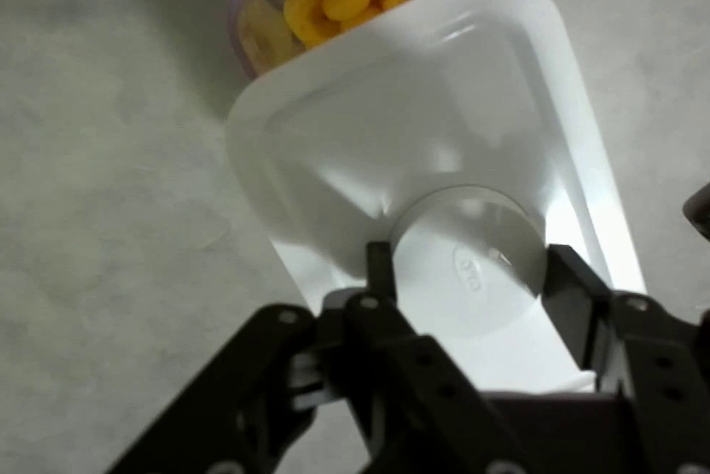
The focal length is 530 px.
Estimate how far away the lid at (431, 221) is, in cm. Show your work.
True size ≈ 10.7 cm
Opposite edges: (299, 287), (599, 139)
Size in pixels = √((599 − 299)² + (287 − 139)²) = 335 px
Distance = focal length × true size ÷ size in pixels = 530 × 10.7 ÷ 335 = 16.9 cm
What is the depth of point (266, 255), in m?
0.43
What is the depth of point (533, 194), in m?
0.17
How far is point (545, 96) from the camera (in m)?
0.16
